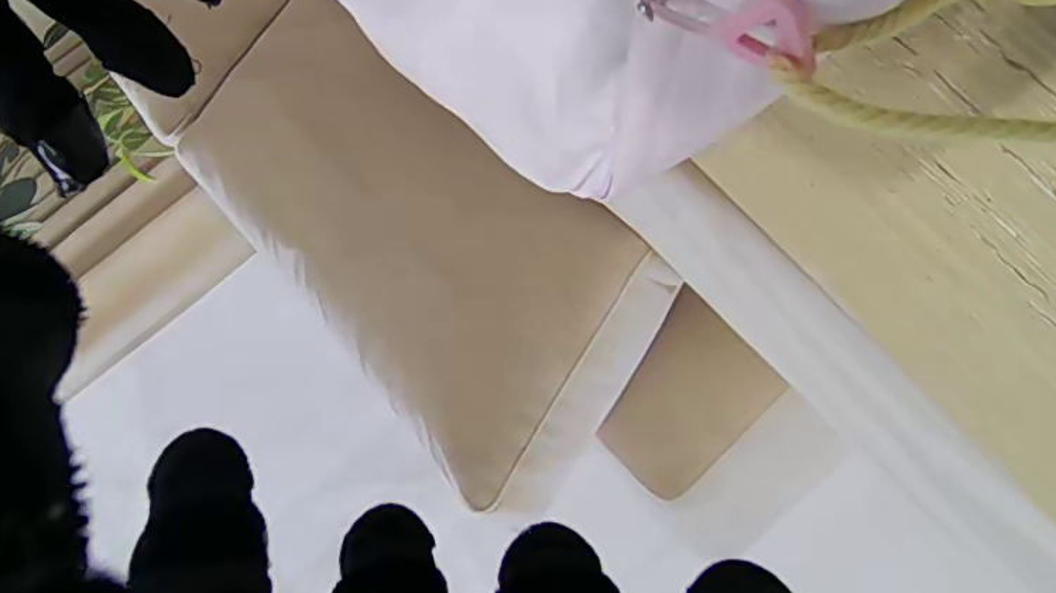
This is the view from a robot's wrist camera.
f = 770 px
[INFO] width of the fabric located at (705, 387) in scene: 0.075 m.
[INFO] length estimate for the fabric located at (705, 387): 0.113 m.
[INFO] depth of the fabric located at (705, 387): 0.505 m.
